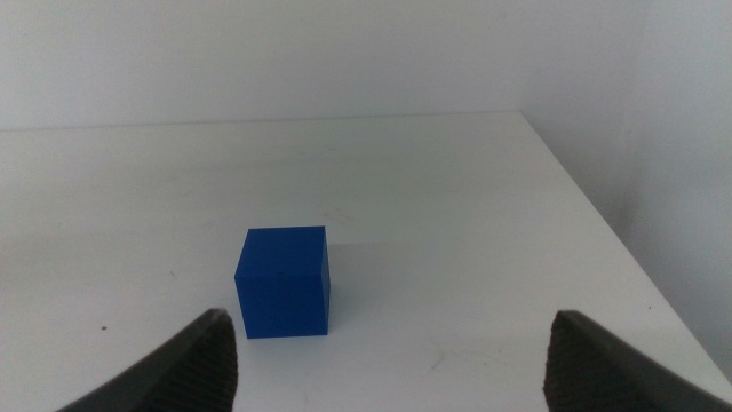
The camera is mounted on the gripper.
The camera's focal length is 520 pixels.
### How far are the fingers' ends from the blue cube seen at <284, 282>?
18.6 cm

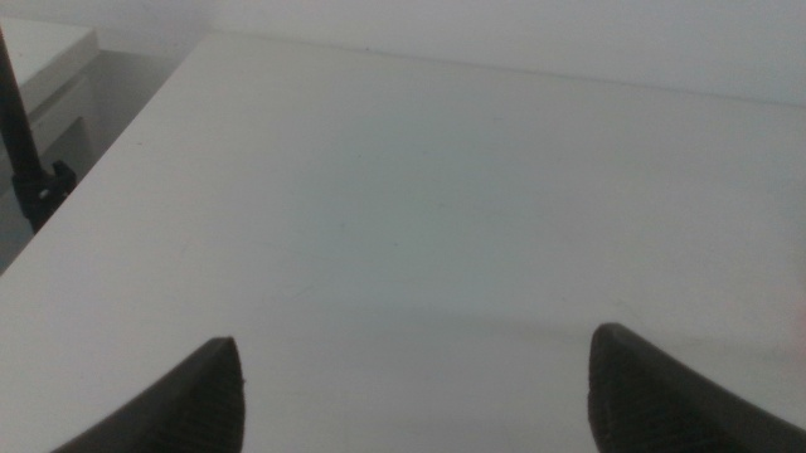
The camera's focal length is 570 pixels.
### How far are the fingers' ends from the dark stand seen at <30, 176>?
41.3 cm

